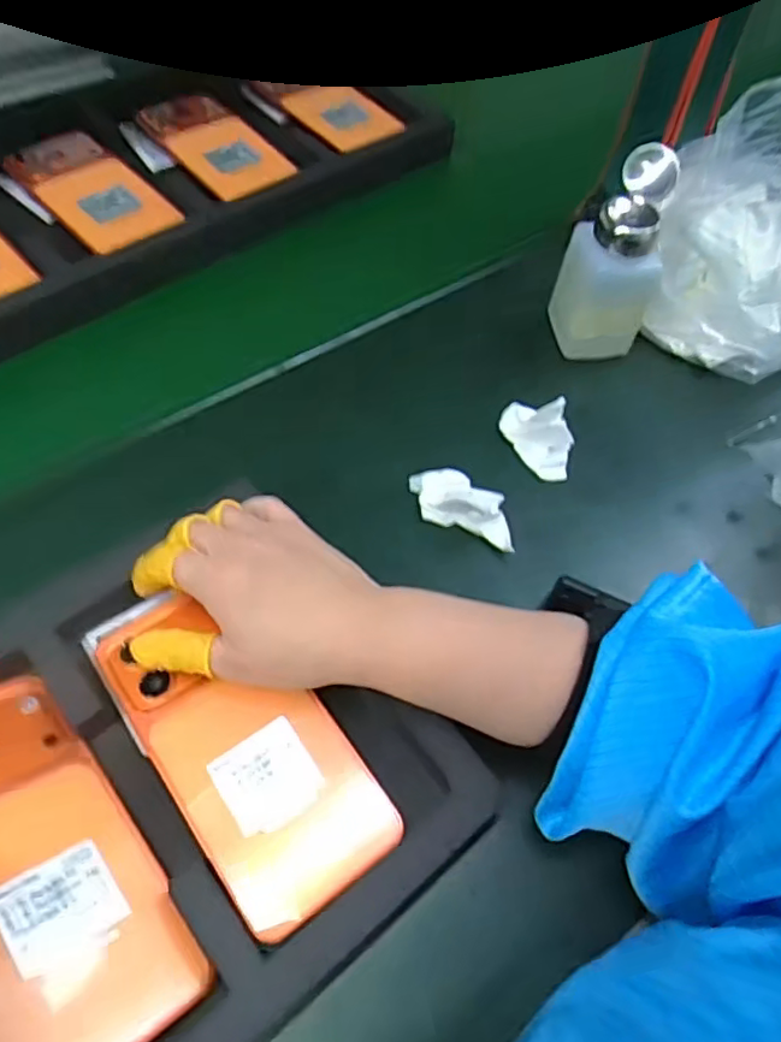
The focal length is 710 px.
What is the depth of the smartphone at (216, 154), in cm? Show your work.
Opposite edges: (136, 116), (296, 173)
True span parallel to the image plane ≈ 14.3 cm
Apparent span = √((296 - 136)² + (173 - 116)²) = 170 px
Distance = focal length × true span / apparent span = 710 × 14.3 / 170 = 59.7 cm
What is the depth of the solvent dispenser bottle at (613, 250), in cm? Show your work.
Opposite edges: (653, 142), (580, 360)
True span parallel to the image plane ≈ 15.6 cm
Apparent span = √((653 - 580)² + (360 - 142)²) = 230 px
Distance = focal length × true span / apparent span = 710 × 15.6 / 230 = 48.2 cm
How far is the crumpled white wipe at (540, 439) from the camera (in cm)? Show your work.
Opposite edges: (559, 397), (559, 482)
True span parallel to the image plane ≈ 5.5 cm
Apparent span = 482 - 397 = 85 px
Distance = focal length × true span / apparent span = 710 × 5.5 / 85 = 45.9 cm
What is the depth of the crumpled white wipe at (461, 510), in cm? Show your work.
Opposite edges: (408, 482), (508, 523)
True span parallel to the image plane ≈ 6.4 cm
Apparent span = √((508 - 408)² + (523 - 482)²) = 108 px
Distance = focal length × true span / apparent span = 710 × 6.4 / 108 = 42.1 cm
